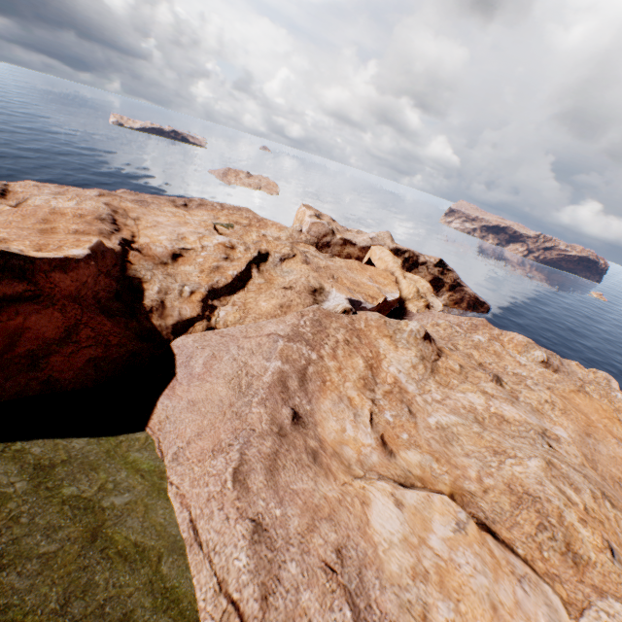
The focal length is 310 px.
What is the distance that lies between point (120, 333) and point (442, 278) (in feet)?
231

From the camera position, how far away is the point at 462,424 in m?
24.0

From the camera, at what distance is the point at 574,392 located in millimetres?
31344

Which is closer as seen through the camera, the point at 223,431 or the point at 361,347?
the point at 223,431

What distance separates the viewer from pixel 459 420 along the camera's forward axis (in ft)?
79.8

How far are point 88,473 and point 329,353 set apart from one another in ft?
56.3

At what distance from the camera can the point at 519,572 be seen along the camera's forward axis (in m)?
15.0

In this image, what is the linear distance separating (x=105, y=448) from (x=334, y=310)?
22.5 meters

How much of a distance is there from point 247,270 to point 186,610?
31090 millimetres

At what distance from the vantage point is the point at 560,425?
2711 centimetres

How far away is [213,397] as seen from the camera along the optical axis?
20703 millimetres

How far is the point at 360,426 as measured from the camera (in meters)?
21.1

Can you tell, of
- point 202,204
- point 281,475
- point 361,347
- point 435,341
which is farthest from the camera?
point 202,204

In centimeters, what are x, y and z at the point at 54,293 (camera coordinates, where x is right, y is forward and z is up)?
(-1445, 1755, 96)

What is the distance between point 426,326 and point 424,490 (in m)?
28.8

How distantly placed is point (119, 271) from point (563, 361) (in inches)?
2465

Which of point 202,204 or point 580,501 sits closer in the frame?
point 580,501

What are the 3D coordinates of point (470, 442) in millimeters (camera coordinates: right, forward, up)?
(11558, 22484, -9521)

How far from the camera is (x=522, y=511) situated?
17672 mm

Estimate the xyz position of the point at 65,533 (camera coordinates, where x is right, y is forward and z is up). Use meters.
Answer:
(-8.61, 10.91, -7.79)

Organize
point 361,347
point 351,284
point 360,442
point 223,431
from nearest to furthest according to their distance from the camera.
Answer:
point 223,431 < point 360,442 < point 361,347 < point 351,284

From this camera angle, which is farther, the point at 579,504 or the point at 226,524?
the point at 579,504

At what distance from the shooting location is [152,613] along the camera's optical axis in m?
10.3
